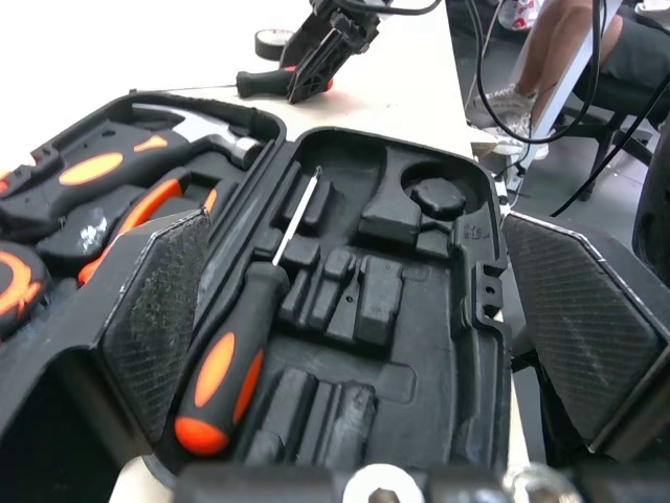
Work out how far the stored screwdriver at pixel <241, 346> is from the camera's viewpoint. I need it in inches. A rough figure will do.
7

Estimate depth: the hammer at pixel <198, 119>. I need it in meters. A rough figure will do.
0.30

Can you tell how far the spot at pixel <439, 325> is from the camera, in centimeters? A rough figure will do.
22

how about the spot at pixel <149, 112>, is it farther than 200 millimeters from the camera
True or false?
True.

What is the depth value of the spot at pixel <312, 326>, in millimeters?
206

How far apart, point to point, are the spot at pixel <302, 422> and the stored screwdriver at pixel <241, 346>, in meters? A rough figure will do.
0.04

